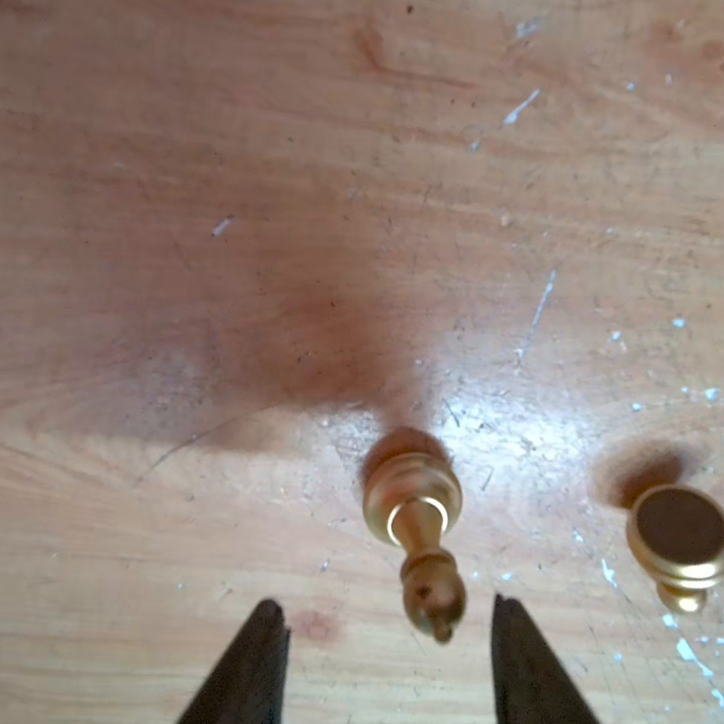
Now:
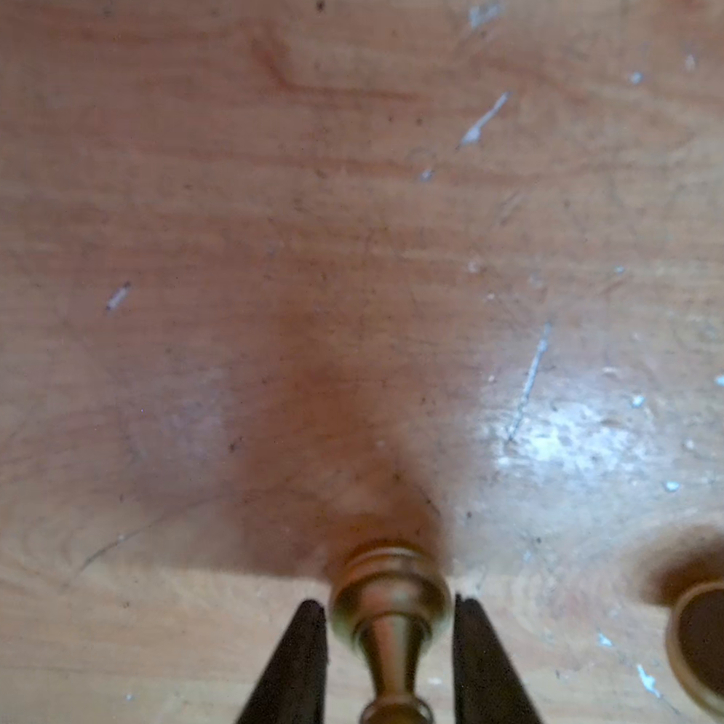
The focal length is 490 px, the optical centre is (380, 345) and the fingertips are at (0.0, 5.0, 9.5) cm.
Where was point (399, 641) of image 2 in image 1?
[430, 517]
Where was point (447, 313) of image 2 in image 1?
[480, 256]
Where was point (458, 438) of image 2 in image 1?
[479, 360]
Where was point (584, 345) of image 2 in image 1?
[580, 289]
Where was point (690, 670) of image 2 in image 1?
[646, 546]
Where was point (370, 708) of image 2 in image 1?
[409, 559]
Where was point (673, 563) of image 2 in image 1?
[633, 472]
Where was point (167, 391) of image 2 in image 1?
[252, 308]
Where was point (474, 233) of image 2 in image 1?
[506, 194]
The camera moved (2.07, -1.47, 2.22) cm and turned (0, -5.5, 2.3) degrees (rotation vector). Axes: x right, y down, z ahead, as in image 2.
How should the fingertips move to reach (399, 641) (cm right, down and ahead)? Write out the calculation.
Match in image 1: (430, 517)
Lens distortion: small
With the camera's turn undone = (430, 517) rotated by (0, 5.5, -2.3) degrees = (485, 516)
Parallax in y = 516 - 641 = -125 px
Pixels from centre = 516 - 345 = 171 px
Depth = (focal length * move down - pixels from centre * move ahead) / parallax = (490 * (-1.47) - 171 * 2.22) / (-125) = (-720.3 - 379.62) / (-125) = -1099.92 / (-125) = 8.8 cm
Right of the camera ~ 0.3 cm
Down from the camera ~ 5.0 cm
From the fingertips = (right, down, depth) - fingertips = (0.3, 5.0, 8.8) - (0.0, 5.0, 9.5) = (0.3, 0.0, -0.7) cm
Between the fingers? yes
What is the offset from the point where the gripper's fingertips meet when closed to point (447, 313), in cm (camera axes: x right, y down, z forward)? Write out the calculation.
Match in image 1: (480, 256)
Lens distortion: small
With the camera's turn undone = (480, 256) rotated by (0, 5.5, -2.3) degrees = (526, 249)
Parallax in x = 526 - 447 = 79 px
Pixels from centre = 526 - 380 = 146 px
Depth = (focal length * move right - pixels from centre * move ahead) / parallax = (490 * 2.07 - 146 * 2.22) / 79 = (1014.3 - 324.12) / 79 = 690.18 / 79 = 8.7 cm
Right of the camera = (x - centre x) * depth / focal length = (447 - 380) * 8.7 / 490 = 1.2 cm
Down from the camera = (y - centre y) * depth / focal length = (313 - 345) * 8.7 / 490 = -0.6 cm
From the fingertips = (right, down, depth) - fingertips = (1.2, -0.6, 8.7) - (0.0, 5.0, 9.5) = (1.2, -5.6, -0.8) cm
Between the fingers? no
